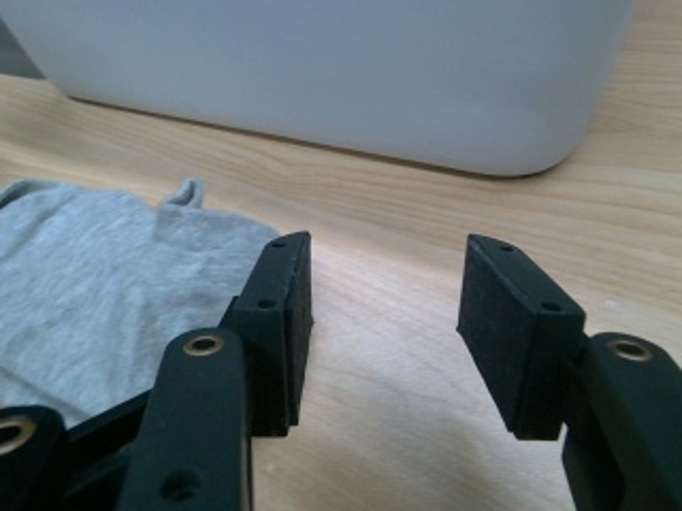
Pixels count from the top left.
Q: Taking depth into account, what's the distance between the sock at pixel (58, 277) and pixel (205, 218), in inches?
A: 2.2 inches.
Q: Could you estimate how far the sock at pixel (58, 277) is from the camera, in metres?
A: 0.159 metres.
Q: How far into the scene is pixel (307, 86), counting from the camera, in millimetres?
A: 177 millimetres.
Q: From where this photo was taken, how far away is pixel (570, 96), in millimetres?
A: 142 millimetres.
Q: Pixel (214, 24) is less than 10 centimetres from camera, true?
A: No.
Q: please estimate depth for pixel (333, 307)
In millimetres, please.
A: 151 millimetres.
